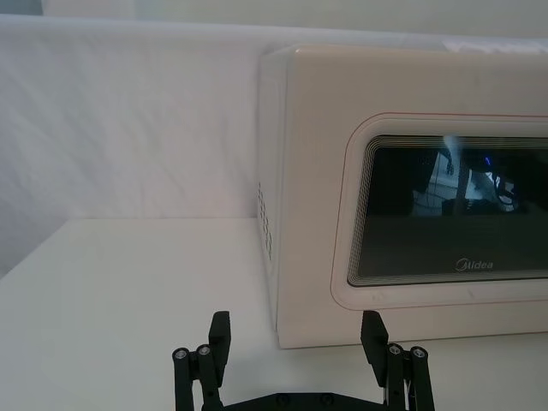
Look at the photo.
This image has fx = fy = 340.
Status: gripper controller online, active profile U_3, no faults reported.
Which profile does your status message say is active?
The active profile is U_3.
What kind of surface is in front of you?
It is a plain, smooth white surface.
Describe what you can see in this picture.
A cream-coloured microwave with a dark glass door stands on a white surface in front of a pale backdrop, with the two black fingers of a gripper at the bottom of the view.
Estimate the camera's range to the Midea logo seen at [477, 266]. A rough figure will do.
Relative to the camera, the Midea logo seen at [477, 266] sits at a depth of 291 millimetres.
